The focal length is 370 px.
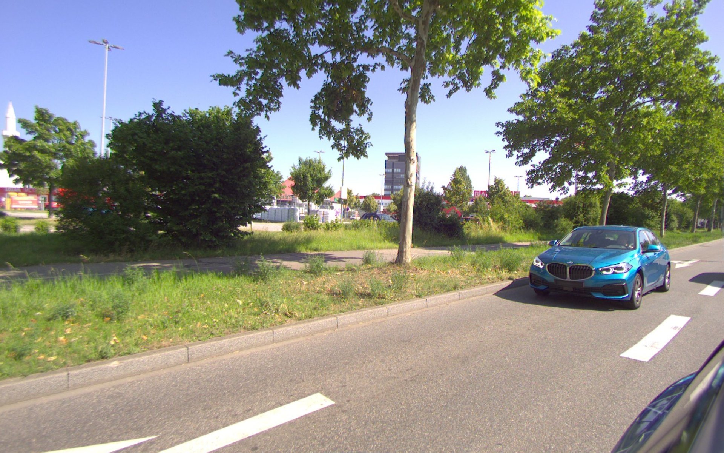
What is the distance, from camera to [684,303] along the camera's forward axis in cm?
695

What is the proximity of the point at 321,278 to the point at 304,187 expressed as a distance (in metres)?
33.3

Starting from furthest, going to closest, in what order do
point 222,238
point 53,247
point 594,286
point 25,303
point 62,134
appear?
1. point 62,134
2. point 222,238
3. point 53,247
4. point 594,286
5. point 25,303

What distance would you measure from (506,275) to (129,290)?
25.0 ft

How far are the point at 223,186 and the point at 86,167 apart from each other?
12.7 feet

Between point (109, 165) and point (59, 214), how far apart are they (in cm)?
207

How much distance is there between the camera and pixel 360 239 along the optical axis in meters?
16.8

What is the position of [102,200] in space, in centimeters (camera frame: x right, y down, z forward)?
(-788, -64, 1160)

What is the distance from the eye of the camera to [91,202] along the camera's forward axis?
36.1ft

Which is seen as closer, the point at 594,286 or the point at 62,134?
the point at 594,286

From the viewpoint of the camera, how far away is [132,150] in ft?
40.3

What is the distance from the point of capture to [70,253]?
36.9ft

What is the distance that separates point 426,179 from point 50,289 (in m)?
19.2

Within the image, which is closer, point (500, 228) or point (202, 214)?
point (202, 214)

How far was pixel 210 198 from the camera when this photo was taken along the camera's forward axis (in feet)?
40.4

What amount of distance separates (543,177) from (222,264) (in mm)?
17131

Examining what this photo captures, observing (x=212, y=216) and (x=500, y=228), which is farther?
(x=500, y=228)

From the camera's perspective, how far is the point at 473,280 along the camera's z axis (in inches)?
321

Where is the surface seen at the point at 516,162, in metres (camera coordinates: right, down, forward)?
(8.99, -3.22, 21.10)

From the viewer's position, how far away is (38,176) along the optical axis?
26.2 meters

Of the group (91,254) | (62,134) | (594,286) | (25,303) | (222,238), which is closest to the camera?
(25,303)

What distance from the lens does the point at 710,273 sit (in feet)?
37.0

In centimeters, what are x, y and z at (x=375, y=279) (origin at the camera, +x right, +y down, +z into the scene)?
(34, 103, 705)
